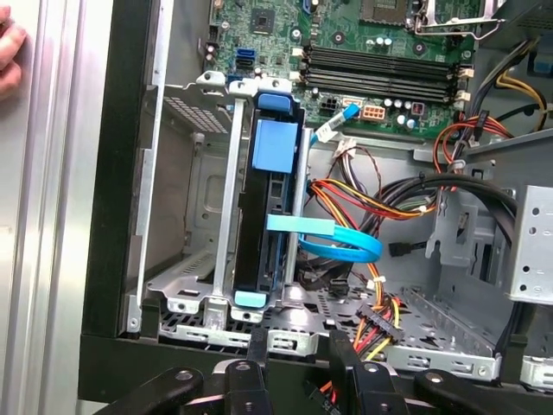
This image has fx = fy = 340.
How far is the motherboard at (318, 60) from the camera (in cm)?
30.3
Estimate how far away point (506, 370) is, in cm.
17.4
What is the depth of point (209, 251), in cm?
33.7
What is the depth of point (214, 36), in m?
0.31
